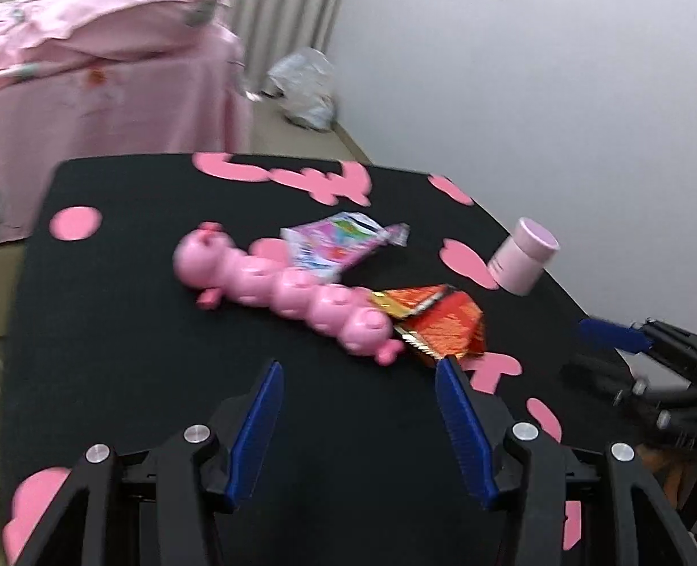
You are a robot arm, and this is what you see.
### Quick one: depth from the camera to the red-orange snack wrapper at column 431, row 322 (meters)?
0.223

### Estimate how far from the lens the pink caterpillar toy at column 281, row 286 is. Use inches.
7.9

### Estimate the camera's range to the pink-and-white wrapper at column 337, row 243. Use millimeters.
282

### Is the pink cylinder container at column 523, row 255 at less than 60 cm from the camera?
yes

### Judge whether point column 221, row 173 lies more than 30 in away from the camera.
no

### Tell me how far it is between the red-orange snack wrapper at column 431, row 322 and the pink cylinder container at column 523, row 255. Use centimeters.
16.0

